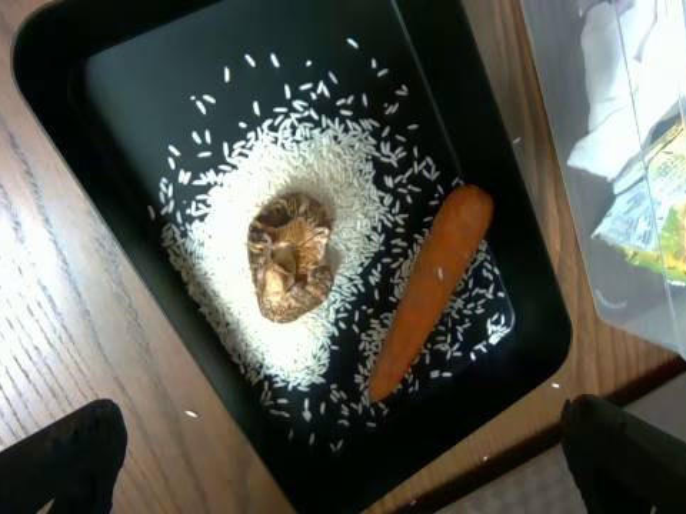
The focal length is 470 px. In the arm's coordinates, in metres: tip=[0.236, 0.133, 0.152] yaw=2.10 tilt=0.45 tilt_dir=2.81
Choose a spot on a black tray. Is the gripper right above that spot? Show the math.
Black tray: at (79, 44)
Where the gripper would land: (238, 272)
Offset right in the picture ≈ -0.065 m
Offset up in the picture ≈ 0.104 m
Picture right, in the arm's axes = (cos(yaw), sin(yaw)) = (cos(2.10), sin(2.10)) = (-0.505, 0.863)
Picture up, in the arm's axes = (-sin(yaw), cos(yaw)) = (-0.863, -0.505)
Move = offset right * picture right + offset up * picture up = -0.065 * (-0.505, 0.863) + 0.104 * (-0.863, -0.505) = (-0.057, -0.109) m
Target = tip + move = (0.236, 0.133) + (-0.057, -0.109) = (0.179, 0.024) m
Distance to move = sqrt((-0.057)^2 + (-0.109)^2) = 0.123 m
Lined up (within 0.02 m)? 0.123 >= 0.02, so no
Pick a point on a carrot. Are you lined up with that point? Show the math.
Carrot: at (463, 216)
Where the gripper would land: (238, 272)
Offset right in the picture ≈ 0.116 m
Offset up in the picture ≈ 0.030 m
Picture right, in the arm's axes = (cos(yaw), sin(yaw)) = (cos(2.10), sin(2.10)) = (-0.505, 0.863)
Picture up, in the arm's axes = (-sin(yaw), cos(yaw)) = (-0.863, -0.505)
Move = offset right * picture right + offset up * picture up = 0.116 * (-0.505, 0.863) + 0.030 * (-0.863, -0.505) = (-0.084, 0.085) m
Target = tip + move = (0.236, 0.133) + (-0.084, 0.085) = (0.152, 0.218) m
Distance to move = sqrt((-0.084)^2 + 0.085^2) = 0.120 m
Lined up (within 0.02 m)? 0.120 >= 0.02, so no
